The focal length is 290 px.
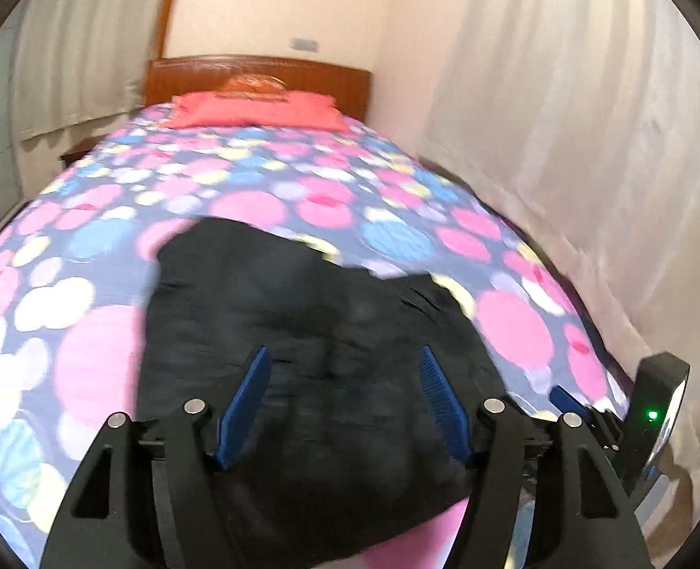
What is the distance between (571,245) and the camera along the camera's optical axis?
1.679ft

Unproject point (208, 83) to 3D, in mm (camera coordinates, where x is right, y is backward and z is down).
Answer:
(-841, -1226, -1192)

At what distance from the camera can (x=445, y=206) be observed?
759 millimetres

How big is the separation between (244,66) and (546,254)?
178.9 cm

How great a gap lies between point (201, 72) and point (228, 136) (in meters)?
0.82

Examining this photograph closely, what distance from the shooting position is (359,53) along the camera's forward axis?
55.98 inches

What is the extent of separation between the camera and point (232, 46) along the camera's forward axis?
1165 millimetres

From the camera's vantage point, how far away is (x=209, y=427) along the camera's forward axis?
0.07m

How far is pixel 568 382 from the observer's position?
344 mm

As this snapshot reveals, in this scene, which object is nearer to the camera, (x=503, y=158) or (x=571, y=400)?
(x=571, y=400)

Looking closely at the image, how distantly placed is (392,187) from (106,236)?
72.5 cm

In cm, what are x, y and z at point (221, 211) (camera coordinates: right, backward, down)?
(-25.1, -50.7, -14.2)

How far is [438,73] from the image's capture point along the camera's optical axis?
921 mm

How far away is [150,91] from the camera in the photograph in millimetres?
1091

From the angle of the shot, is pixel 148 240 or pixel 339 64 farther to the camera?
pixel 339 64

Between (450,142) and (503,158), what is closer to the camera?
(503,158)

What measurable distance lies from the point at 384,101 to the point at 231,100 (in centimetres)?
86.9
